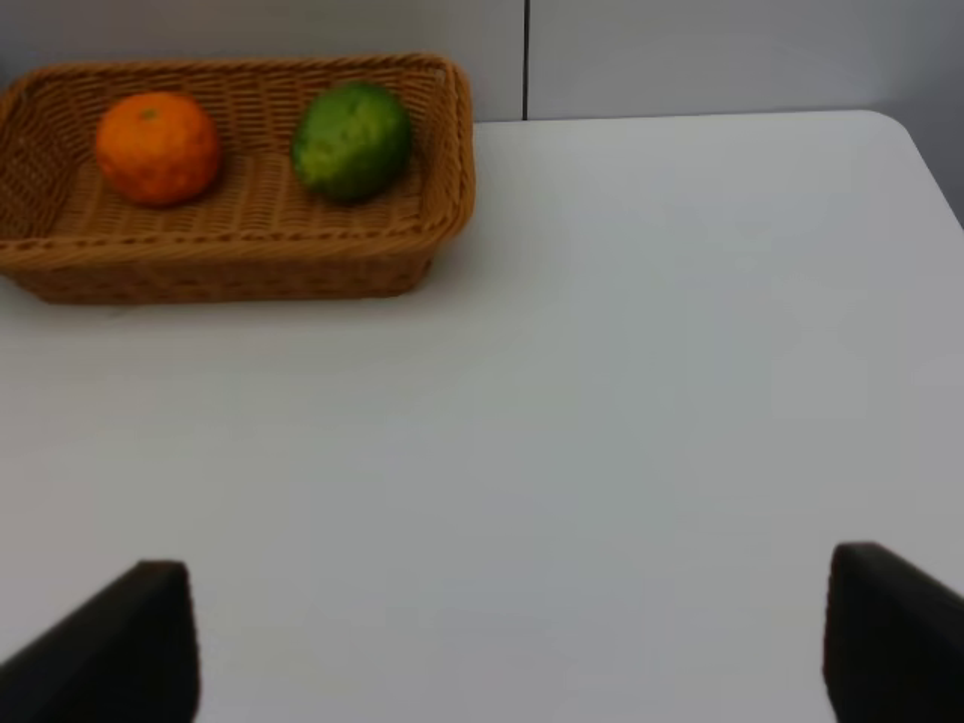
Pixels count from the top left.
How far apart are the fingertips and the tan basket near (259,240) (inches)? 15.9
